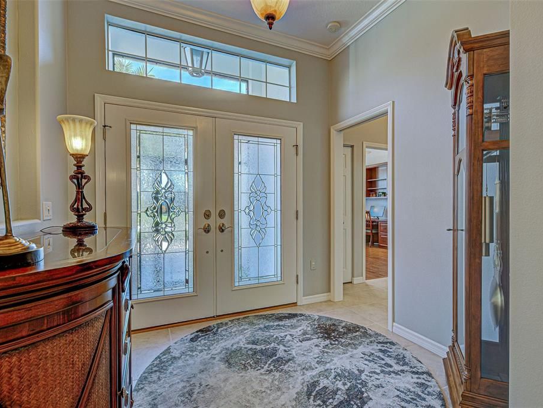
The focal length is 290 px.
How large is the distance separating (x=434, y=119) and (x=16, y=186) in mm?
2848

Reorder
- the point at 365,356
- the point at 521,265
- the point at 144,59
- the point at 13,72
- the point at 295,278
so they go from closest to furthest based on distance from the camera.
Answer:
1. the point at 521,265
2. the point at 13,72
3. the point at 365,356
4. the point at 144,59
5. the point at 295,278

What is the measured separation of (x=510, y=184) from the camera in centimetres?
107

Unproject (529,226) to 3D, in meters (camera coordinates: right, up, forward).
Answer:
(0.94, -0.08, 1.01)

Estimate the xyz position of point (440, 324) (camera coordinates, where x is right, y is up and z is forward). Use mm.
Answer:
(1321, -937, 2195)

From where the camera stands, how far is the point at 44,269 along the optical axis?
0.63 meters

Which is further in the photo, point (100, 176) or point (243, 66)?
point (243, 66)

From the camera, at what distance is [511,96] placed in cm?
107

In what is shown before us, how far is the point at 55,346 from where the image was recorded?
0.67 m

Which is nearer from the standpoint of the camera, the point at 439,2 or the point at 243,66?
the point at 439,2

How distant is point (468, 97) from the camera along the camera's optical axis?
58.3 inches

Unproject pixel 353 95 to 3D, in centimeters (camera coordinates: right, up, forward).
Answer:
(92, 121, 317)

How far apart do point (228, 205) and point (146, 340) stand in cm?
142

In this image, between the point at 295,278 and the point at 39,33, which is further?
the point at 295,278

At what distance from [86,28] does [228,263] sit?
247 centimetres

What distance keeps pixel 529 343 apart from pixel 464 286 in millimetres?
640

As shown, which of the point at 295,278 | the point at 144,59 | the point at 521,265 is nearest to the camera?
the point at 521,265

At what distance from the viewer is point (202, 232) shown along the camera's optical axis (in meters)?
2.91

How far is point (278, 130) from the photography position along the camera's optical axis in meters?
3.25

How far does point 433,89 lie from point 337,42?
5.02 ft

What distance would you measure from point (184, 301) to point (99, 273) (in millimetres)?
2227

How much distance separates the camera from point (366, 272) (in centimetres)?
497

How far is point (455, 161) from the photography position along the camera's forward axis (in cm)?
187
